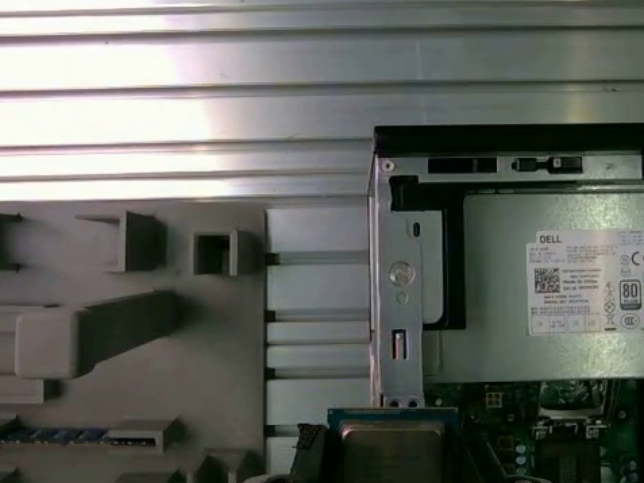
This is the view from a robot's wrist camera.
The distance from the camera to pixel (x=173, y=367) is 37.7 centimeters.
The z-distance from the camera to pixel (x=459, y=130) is 20.2 centimeters.
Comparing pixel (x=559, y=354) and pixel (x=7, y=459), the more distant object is pixel (x=7, y=459).
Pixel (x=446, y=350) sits 21.2 centimeters from the camera.
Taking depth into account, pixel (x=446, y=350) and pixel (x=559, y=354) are 4.6 centimeters apart.
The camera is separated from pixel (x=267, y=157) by 38.1 centimeters.
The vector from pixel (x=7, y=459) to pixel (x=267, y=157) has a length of 27.6 centimeters.
